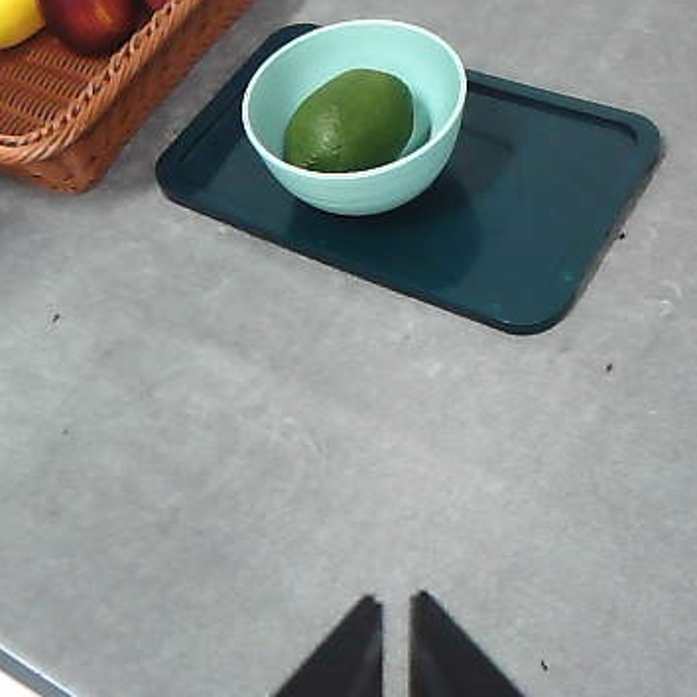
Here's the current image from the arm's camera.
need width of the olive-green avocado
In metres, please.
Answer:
0.065 meters.
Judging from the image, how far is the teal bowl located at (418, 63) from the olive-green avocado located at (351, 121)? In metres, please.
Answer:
0.065 meters.
